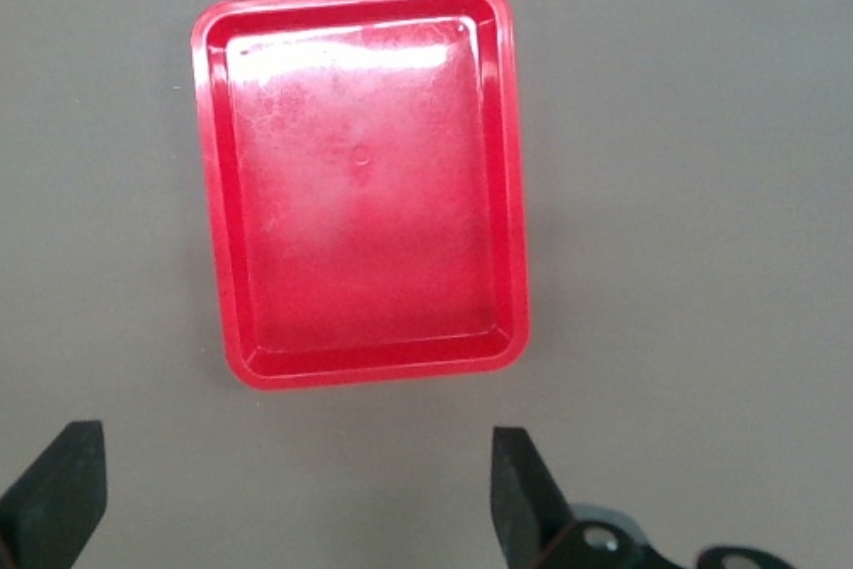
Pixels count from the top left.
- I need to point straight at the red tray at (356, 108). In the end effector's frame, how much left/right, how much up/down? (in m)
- It's 0.022 m right and 0.091 m up in the gripper's frame.
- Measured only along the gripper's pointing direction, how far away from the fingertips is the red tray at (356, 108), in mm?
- 421 mm forward.
